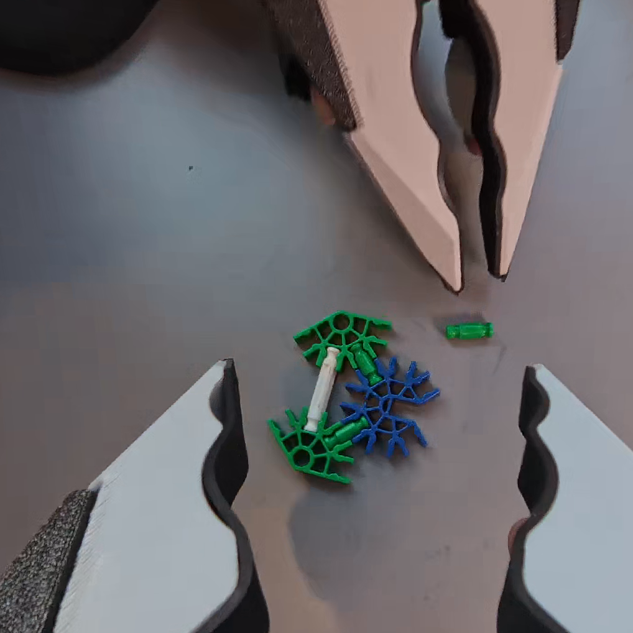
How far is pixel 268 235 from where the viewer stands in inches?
8.67

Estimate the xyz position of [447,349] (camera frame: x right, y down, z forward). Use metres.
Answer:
(0.052, 0.014, 0.189)

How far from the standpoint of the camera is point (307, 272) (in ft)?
0.693

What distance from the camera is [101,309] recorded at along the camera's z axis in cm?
22.2

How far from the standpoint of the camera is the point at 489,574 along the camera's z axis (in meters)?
0.156

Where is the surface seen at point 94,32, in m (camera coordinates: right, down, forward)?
(-0.089, -0.114, 0.258)

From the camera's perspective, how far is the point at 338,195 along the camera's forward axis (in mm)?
221

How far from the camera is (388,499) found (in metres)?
0.172

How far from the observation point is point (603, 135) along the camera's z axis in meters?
0.208

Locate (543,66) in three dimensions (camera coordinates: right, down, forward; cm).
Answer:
(6.9, -7.1, 15.7)

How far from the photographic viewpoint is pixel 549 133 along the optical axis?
8.40 inches

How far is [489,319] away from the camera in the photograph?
0.190 m
